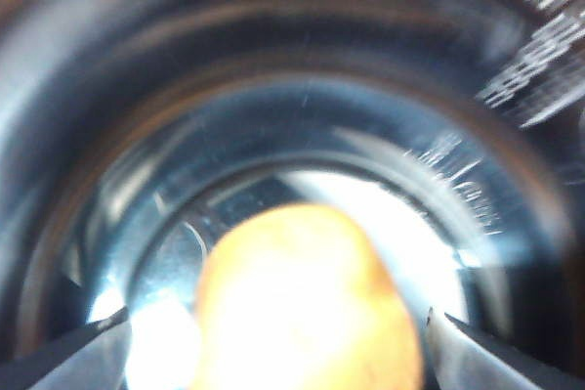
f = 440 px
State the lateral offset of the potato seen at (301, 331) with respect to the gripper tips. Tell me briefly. 0.2 inches to the right, more or less.
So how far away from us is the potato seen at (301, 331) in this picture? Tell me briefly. Approximately 4.1 inches.
